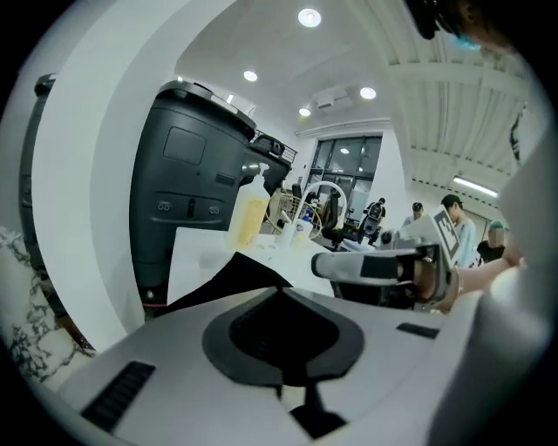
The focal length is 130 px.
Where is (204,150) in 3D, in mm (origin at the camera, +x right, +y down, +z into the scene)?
(-320, -310, 472)

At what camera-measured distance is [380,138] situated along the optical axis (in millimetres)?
3859

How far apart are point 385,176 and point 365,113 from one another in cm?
243.9

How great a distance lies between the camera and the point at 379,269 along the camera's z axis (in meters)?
0.092

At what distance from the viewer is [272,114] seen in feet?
16.633

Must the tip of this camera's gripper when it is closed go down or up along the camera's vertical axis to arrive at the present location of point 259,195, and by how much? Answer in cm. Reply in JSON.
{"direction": "up", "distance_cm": 14.2}

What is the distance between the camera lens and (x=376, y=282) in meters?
0.090

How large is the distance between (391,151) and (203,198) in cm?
549.2

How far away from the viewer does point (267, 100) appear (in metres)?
4.331

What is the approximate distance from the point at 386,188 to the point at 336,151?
3.030 meters

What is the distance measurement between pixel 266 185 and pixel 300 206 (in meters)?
0.715

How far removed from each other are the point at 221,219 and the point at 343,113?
249.07 inches

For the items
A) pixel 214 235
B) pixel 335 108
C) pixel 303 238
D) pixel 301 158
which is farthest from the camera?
pixel 301 158

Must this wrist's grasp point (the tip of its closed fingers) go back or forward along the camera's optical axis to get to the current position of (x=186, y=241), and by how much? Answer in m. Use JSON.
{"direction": "forward", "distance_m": 0.245}

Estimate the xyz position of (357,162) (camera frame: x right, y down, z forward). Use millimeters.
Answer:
(3195, -2486, 4652)

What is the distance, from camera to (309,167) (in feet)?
20.376

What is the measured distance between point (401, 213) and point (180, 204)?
4.936 meters

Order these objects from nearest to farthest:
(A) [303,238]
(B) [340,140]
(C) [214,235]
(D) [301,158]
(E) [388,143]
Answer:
1. (C) [214,235]
2. (A) [303,238]
3. (E) [388,143]
4. (B) [340,140]
5. (D) [301,158]

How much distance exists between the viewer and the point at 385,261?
0.091m

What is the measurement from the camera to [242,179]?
1.044 meters

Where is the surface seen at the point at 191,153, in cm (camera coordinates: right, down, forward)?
(-35.8, -28.1, 43.8)

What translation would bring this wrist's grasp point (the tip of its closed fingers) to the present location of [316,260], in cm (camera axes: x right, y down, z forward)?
(2.5, -1.9, 0.6)

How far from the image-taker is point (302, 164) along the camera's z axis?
642.6 centimetres

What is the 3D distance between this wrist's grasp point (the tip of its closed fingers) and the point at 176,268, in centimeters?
27.5

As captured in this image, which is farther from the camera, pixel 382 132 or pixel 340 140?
pixel 340 140

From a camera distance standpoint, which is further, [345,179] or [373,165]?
[345,179]
